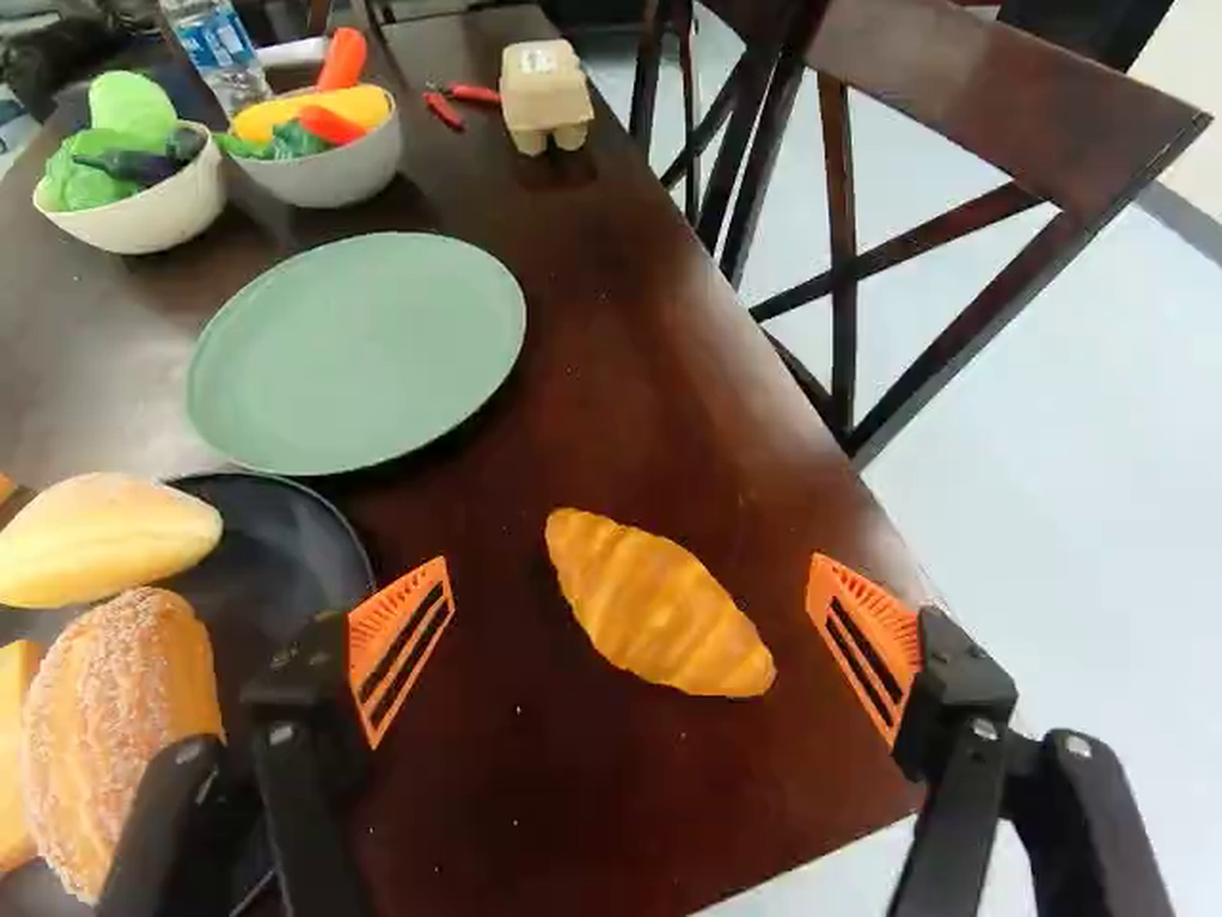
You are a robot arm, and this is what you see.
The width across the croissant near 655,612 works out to 6.6cm.
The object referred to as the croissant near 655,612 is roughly 13.4cm long.
